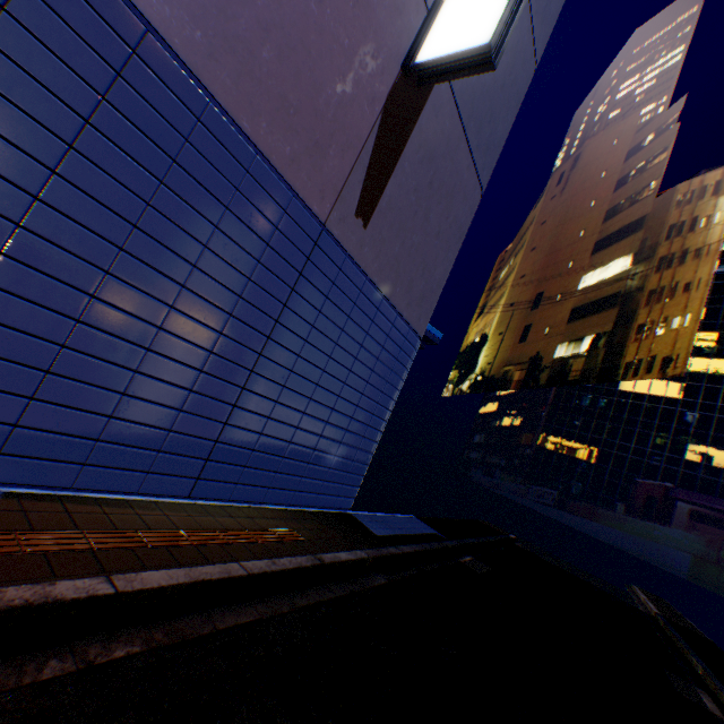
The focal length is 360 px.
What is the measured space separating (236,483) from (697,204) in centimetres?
2969

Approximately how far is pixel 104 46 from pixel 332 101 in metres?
2.96

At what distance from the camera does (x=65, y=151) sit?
3195 mm

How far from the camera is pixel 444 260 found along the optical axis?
30.1 ft

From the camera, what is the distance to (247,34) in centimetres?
416

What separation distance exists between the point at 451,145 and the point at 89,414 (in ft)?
27.9

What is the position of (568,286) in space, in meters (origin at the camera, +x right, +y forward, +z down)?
(18.15, 31.83, -6.61)

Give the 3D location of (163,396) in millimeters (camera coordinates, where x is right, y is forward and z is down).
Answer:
(-2417, 4406, 420)

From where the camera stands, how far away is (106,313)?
374cm

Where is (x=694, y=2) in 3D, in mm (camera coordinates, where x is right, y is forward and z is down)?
(30009, 32719, -32463)

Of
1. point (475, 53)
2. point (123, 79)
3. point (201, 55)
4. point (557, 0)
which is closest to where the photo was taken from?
point (123, 79)

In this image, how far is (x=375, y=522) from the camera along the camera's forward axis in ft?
28.0

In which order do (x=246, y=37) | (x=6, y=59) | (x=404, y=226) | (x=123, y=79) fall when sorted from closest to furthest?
(x=6, y=59) < (x=123, y=79) < (x=246, y=37) < (x=404, y=226)

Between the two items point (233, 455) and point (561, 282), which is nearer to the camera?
point (233, 455)

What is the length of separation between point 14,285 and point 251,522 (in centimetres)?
393

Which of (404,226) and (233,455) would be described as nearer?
(233,455)

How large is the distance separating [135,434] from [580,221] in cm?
4150

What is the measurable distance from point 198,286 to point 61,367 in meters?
1.61

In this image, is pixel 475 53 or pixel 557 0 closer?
pixel 475 53

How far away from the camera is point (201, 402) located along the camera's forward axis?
190 inches

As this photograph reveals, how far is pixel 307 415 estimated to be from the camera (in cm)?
653

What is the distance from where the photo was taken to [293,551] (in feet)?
16.1

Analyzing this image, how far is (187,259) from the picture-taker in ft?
13.9
